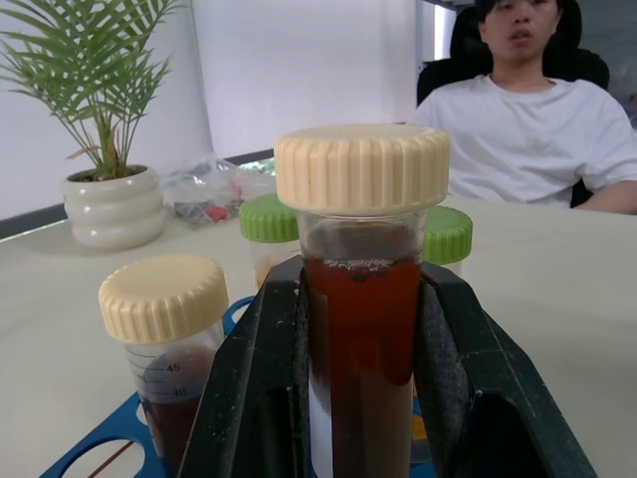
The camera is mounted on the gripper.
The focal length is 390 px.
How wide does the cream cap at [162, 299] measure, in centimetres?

Roughly 3.3 centimetres.

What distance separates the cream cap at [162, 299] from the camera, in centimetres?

Close to 10.4 centimetres.

